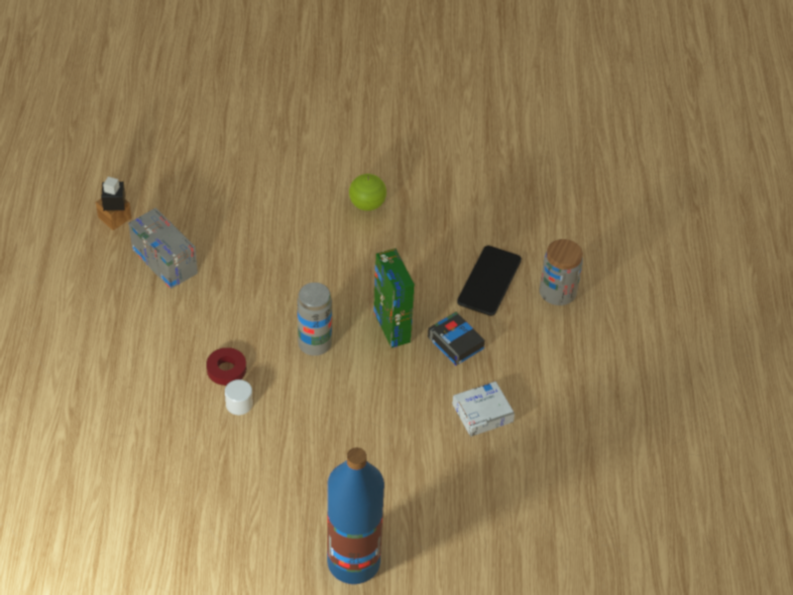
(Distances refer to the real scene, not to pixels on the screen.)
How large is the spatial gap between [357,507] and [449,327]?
580 mm

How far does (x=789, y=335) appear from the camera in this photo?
2958 mm

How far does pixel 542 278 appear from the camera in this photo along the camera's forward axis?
2958 mm

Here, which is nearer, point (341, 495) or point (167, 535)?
point (341, 495)

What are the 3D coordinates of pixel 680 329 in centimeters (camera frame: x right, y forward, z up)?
(53.0, 295.8, -6.0)

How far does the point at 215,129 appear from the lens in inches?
127.98

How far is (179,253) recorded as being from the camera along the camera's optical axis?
2.93m

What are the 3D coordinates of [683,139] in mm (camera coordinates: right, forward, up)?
(593, 3280, 327)

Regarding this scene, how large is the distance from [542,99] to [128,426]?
1.16m

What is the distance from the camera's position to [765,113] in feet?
10.95

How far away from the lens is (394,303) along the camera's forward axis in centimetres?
280.6

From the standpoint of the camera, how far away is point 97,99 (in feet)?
10.81

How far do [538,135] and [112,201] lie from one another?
885 millimetres

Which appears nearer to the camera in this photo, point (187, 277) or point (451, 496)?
point (451, 496)

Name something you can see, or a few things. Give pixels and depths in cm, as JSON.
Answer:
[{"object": "cylinder", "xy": [238, 397], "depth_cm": 277.2}]

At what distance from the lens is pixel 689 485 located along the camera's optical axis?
273.9cm

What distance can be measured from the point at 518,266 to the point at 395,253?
318 millimetres

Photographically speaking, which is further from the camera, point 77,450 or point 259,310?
point 259,310
